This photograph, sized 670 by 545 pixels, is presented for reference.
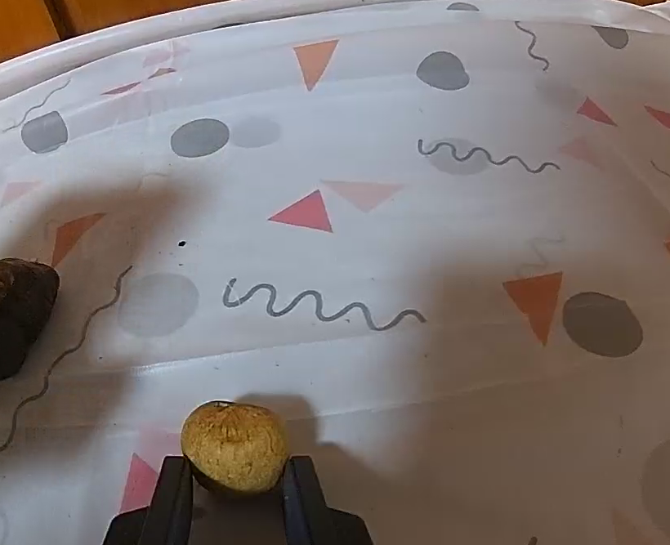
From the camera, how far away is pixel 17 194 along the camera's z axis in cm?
23.5

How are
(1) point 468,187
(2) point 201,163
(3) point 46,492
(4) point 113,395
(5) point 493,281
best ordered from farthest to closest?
(2) point 201,163 > (1) point 468,187 > (5) point 493,281 > (4) point 113,395 > (3) point 46,492

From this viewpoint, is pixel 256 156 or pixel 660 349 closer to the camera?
pixel 660 349

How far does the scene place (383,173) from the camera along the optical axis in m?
0.22

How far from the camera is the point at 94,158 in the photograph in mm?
247

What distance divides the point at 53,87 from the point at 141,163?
0.17 m

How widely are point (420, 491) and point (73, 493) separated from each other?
0.10m

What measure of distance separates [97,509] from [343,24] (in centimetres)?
34.6

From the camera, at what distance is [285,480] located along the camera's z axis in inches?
4.36

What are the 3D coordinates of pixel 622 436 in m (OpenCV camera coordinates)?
(0.087, 0.044, 0.126)

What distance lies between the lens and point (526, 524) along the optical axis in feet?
0.36

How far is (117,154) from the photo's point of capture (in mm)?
247

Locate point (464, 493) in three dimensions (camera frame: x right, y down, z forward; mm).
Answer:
(36, 55, 119)

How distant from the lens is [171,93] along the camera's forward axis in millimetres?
265

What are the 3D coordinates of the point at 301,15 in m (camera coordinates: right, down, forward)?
(-0.017, -0.201, 0.357)

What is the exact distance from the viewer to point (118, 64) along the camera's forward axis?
1.089 feet

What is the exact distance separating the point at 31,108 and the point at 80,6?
10.4 cm

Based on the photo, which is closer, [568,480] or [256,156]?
[568,480]

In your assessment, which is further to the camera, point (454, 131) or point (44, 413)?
point (454, 131)

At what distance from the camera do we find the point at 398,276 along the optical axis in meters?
0.17

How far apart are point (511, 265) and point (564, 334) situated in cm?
3.4

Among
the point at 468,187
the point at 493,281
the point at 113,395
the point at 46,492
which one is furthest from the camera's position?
the point at 468,187
